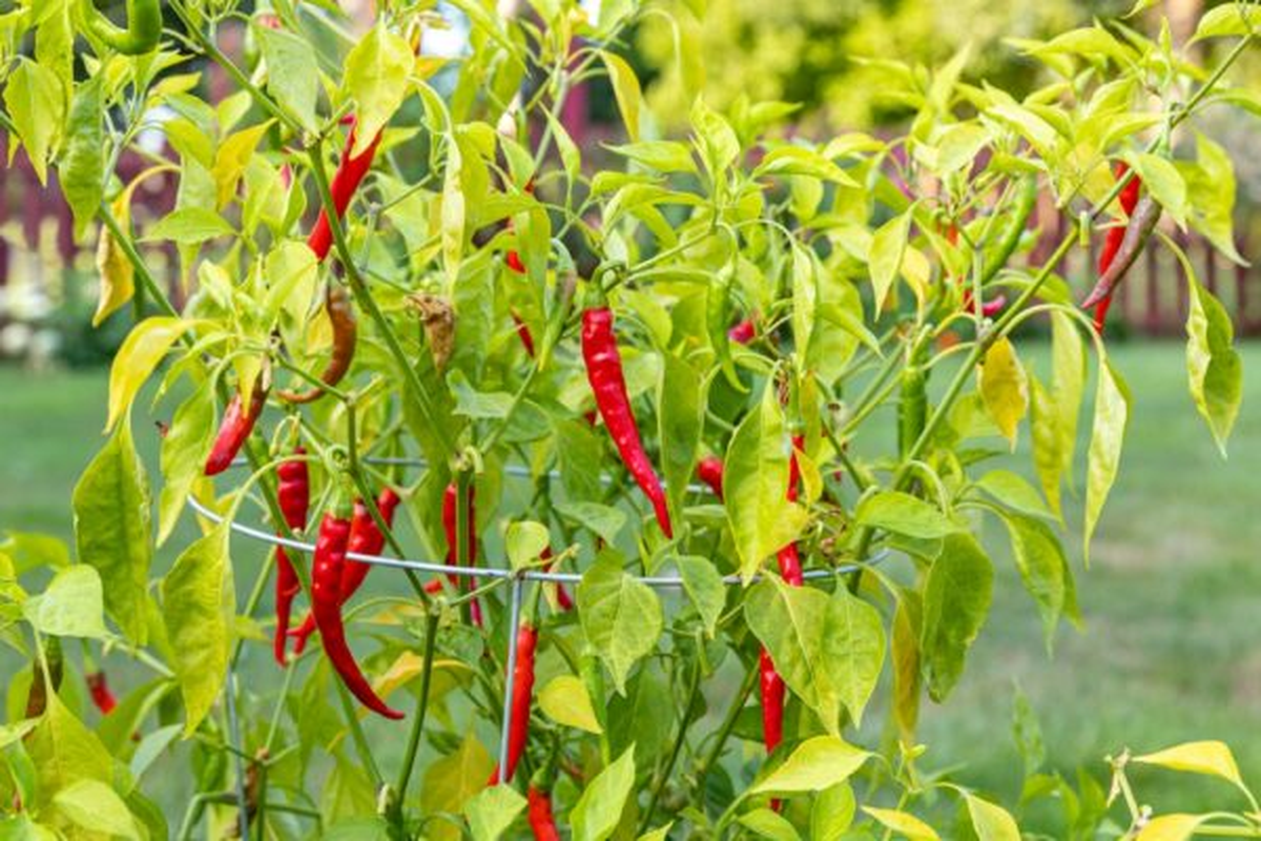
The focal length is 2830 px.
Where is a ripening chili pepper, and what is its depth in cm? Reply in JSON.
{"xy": [618, 406], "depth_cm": 129.7}
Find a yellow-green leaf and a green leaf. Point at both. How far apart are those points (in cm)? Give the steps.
Yellow-green leaf: pixel (814, 768), depth ≈ 120.9 cm
Green leaf: pixel (116, 530), depth ≈ 120.1 cm
Offset in the image plane ≈ 31.3 cm
Depth offset = 120.9 − 120.1 = 0.8 cm
Distance = √(offset in the image plane² + depth offset²) = √(31.3² + 0.8²) = 31.3 cm
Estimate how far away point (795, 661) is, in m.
1.25
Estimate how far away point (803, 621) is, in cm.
123.7
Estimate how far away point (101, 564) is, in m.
1.20
